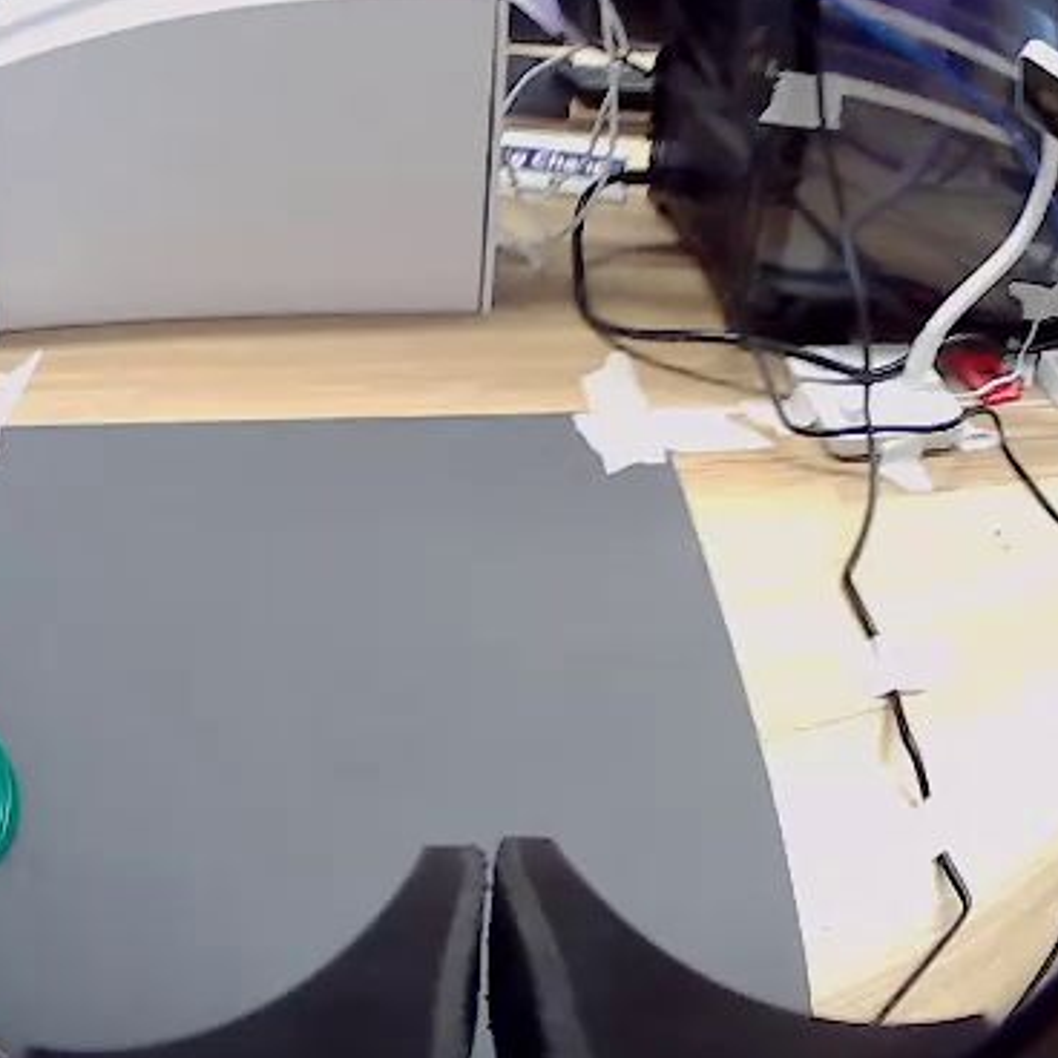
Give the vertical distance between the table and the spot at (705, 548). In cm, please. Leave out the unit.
0.0
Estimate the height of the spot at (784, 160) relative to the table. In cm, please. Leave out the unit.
11.9
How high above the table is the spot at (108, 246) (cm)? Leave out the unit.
5.8
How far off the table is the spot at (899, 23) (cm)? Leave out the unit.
22.3
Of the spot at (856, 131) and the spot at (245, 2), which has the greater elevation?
spot at (245, 2)
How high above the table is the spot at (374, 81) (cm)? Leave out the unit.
14.6
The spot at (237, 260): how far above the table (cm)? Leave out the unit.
4.0
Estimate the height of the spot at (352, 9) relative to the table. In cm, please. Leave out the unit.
18.9
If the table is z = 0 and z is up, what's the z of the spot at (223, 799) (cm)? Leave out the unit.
0.0
